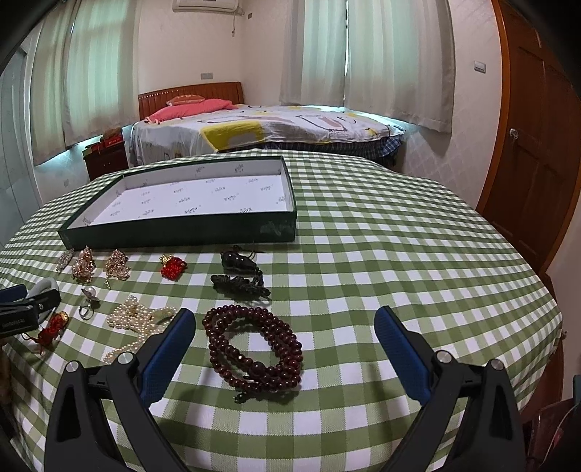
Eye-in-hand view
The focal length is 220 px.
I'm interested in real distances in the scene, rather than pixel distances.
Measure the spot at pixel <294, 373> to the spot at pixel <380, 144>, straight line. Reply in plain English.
I get 1428 mm.
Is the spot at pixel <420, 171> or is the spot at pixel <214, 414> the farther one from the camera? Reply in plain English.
The spot at pixel <420, 171>.
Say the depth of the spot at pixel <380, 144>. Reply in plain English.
It's 1188 mm away.
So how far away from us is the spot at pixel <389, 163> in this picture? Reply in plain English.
The camera is 1447 mm from the spot at pixel <389, 163>.
